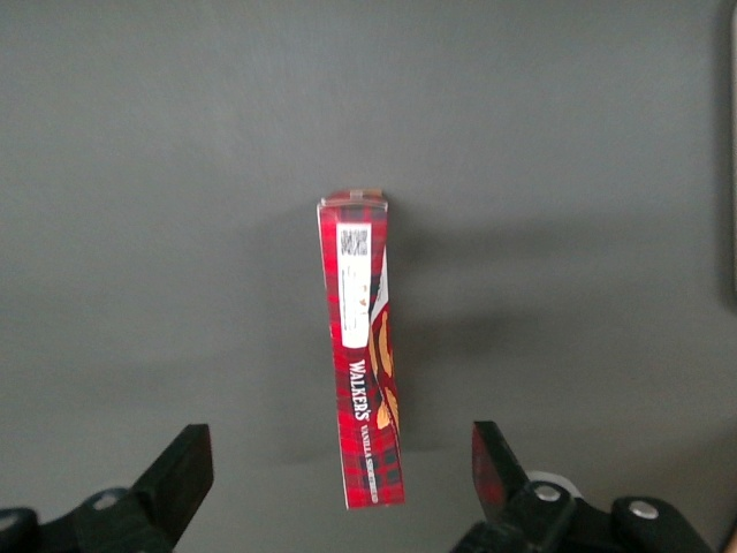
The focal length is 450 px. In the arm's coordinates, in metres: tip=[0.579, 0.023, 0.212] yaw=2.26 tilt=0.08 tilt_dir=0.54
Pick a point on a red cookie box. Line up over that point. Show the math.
Red cookie box: pixel (363, 358)
Where the gripper would land: (351, 330)
Offset right in the image ≈ 0.007 m
Offset up in the image ≈ -0.019 m
Image right, in the arm's axes = (cos(yaw), sin(yaw)) = (cos(2.26), sin(2.26)) = (-0.636, 0.772)
Image up, in the arm's axes = (-sin(yaw), cos(yaw)) = (-0.772, -0.636)
Move = offset right · image right + offset up · image up = 0.007 · (-0.636, 0.772) + (-0.019) · (-0.772, -0.636) = (0.010, 0.017) m
New position = tip + move = (0.579, 0.023) + (0.010, 0.017) = (0.589, 0.040) m
Distance to move = √(0.010² + 0.017²) = 0.01972 m
Lined up before the move (within 0.02 m)? 0.01972 < 0.02, so yes
